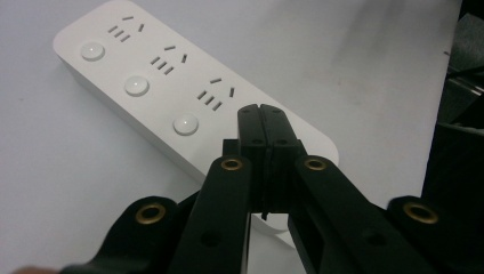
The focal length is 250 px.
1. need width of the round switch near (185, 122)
1.4 centimeters
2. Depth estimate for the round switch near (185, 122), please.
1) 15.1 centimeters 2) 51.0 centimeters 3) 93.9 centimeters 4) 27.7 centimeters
1
